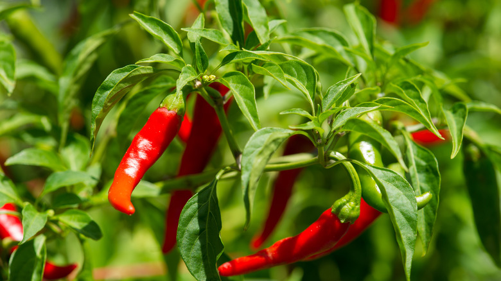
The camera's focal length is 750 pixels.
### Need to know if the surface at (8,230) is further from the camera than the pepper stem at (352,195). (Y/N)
Y

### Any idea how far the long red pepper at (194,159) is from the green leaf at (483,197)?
Just about 16.4 centimetres.

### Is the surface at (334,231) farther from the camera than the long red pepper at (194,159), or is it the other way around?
The long red pepper at (194,159) is deeper.

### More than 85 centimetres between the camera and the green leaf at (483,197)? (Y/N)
N

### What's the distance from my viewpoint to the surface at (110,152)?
Approximately 45.4 centimetres.

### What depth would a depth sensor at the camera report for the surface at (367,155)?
Roughly 35.5 centimetres.

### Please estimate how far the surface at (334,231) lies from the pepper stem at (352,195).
That's roughly 2.1 centimetres.

